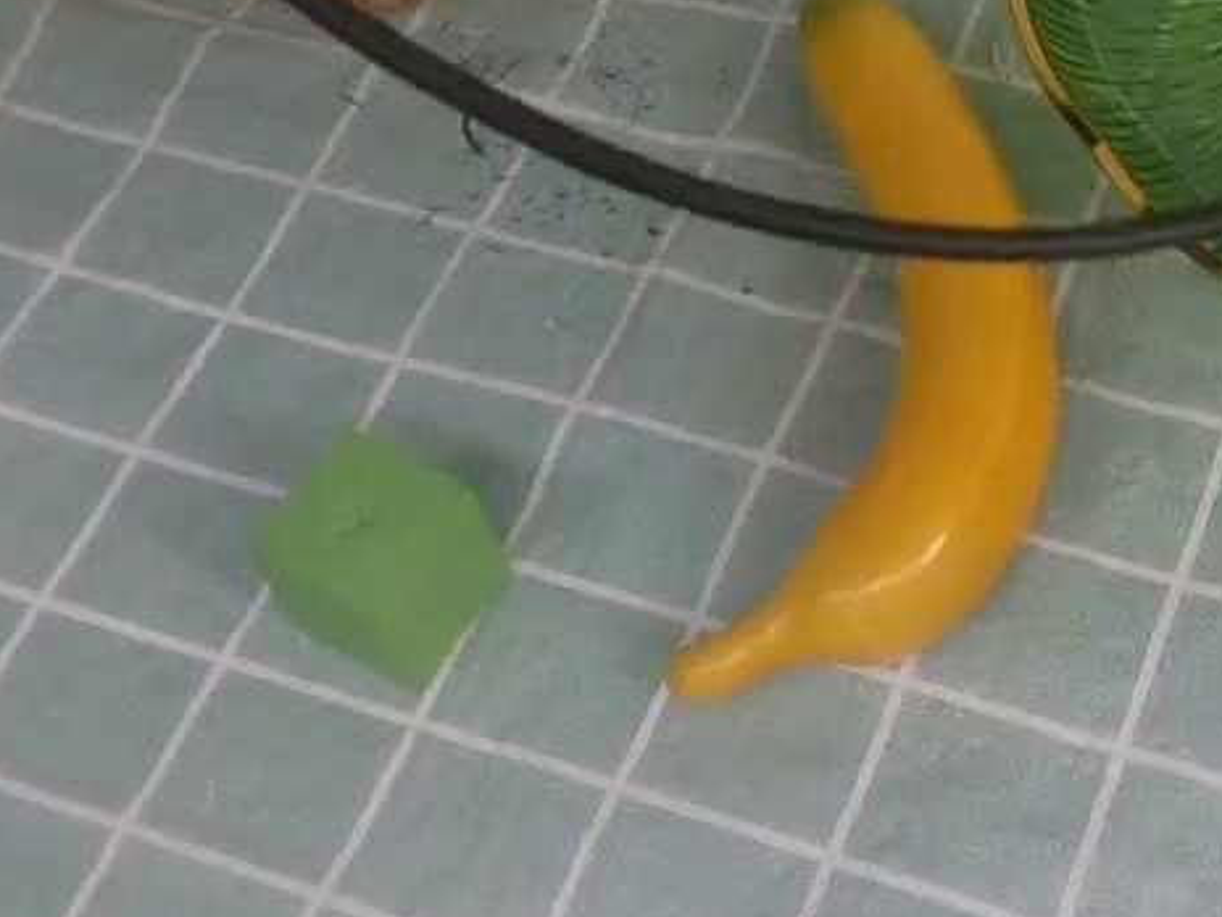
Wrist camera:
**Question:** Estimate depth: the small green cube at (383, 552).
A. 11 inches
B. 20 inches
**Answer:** B

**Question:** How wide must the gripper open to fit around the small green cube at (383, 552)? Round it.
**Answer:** 2 inches.

